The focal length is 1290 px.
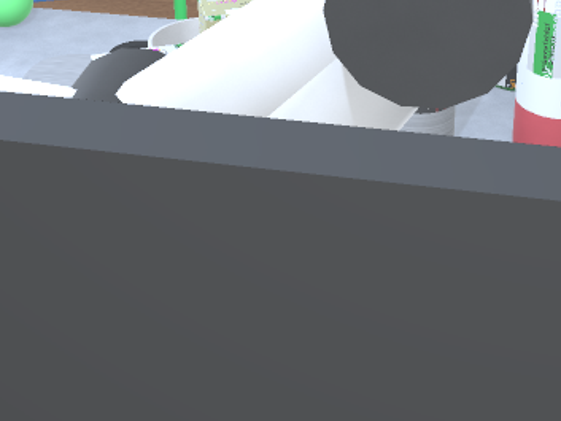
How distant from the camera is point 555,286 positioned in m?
0.231

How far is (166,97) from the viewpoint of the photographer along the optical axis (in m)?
0.548

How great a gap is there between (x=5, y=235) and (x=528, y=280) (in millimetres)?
104

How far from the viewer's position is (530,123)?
99.9 centimetres

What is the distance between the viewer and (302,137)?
245 millimetres

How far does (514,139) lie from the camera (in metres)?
1.028

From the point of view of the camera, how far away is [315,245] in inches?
9.46

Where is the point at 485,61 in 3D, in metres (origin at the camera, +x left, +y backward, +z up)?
(-0.077, -0.482, 0.056)

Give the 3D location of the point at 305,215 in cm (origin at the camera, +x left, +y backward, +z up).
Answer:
(-0.5, -23.7, -0.1)

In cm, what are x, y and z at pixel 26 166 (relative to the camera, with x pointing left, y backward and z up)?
(4.9, -24.9, 0.9)

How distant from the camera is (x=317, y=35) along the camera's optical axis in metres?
0.508

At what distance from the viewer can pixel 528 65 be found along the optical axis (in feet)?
3.215

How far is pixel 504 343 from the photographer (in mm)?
240
